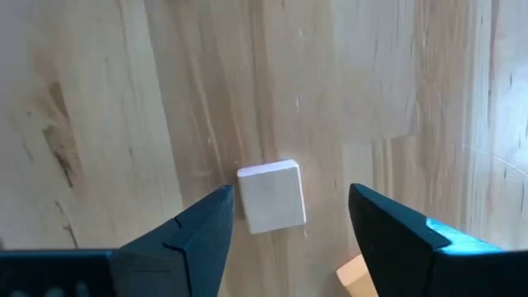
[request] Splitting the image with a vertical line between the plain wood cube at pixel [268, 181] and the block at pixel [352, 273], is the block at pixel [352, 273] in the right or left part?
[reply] right
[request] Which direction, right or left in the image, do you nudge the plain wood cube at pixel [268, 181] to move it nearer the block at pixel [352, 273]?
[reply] right
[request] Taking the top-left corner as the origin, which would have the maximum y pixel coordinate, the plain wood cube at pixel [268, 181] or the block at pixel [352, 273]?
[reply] the block
